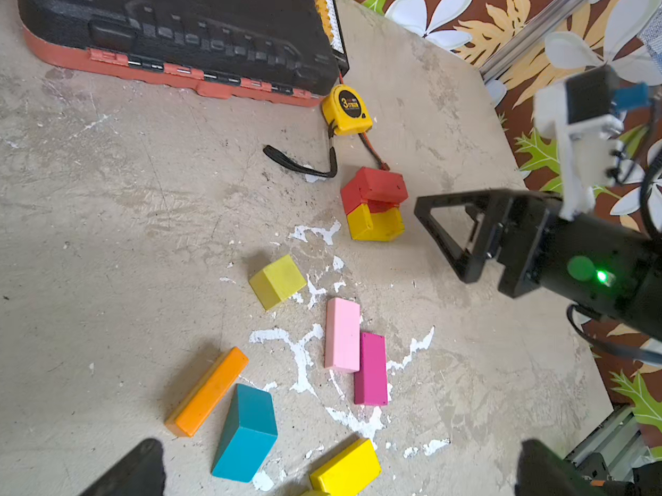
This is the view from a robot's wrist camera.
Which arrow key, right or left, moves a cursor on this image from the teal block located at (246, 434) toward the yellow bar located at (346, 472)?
Right.
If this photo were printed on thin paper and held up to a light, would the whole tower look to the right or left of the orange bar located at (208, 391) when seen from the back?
Left.
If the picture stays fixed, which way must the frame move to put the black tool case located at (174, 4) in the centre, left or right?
Left.
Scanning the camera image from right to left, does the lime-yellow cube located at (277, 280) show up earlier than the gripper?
No.
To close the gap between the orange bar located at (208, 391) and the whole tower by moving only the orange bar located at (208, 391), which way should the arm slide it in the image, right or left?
Right.
